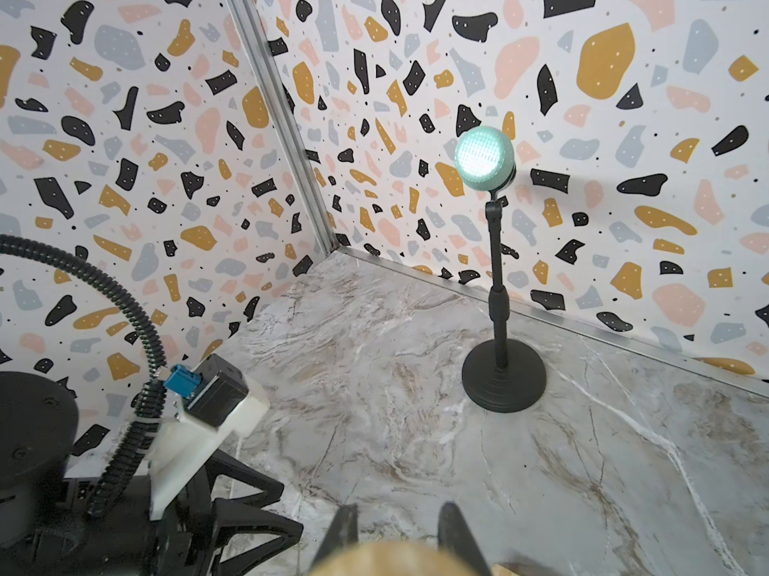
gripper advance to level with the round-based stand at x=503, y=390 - 0.351 m
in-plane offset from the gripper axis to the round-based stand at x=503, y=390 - right: 0.137 m / down: 0.235 m
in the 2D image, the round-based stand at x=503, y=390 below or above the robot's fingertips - above
